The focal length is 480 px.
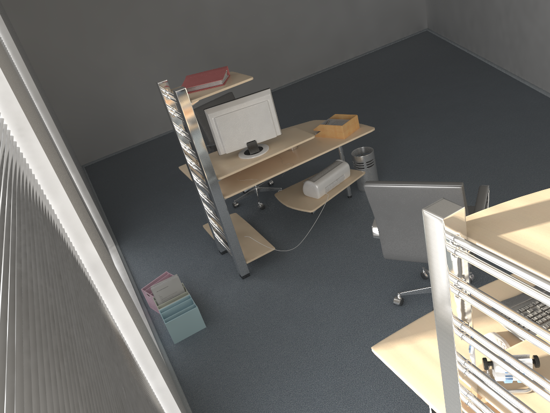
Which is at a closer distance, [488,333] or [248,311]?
[488,333]

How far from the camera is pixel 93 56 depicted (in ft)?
22.7

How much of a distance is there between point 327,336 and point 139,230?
2.70 m

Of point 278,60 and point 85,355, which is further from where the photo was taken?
point 278,60

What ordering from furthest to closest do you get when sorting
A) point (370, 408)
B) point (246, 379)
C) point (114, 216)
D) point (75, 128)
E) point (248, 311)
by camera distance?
point (75, 128) → point (114, 216) → point (248, 311) → point (246, 379) → point (370, 408)

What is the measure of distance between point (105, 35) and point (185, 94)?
15.0 feet

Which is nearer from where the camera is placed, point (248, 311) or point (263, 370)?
point (263, 370)

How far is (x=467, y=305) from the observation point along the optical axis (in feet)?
4.27

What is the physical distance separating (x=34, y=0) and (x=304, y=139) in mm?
4936

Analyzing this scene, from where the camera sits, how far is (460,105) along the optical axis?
5.76 metres

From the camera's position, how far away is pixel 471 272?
122 inches

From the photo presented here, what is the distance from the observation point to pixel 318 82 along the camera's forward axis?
26.8 feet

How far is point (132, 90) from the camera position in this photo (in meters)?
7.33

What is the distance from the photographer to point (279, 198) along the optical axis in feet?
13.9

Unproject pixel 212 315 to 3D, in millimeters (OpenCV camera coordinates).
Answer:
(-462, 804, 3519)

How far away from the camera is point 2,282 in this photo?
69cm

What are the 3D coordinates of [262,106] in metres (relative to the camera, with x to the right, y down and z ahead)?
(-0.09, -0.74, 3.55)

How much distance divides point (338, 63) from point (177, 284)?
21.2 ft

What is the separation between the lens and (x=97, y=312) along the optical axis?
4.98ft

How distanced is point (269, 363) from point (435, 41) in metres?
7.43

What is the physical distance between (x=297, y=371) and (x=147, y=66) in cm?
582

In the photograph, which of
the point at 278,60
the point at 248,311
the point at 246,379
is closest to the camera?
the point at 246,379

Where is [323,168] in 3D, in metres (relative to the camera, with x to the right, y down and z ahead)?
(0.52, -0.41, 5.20)
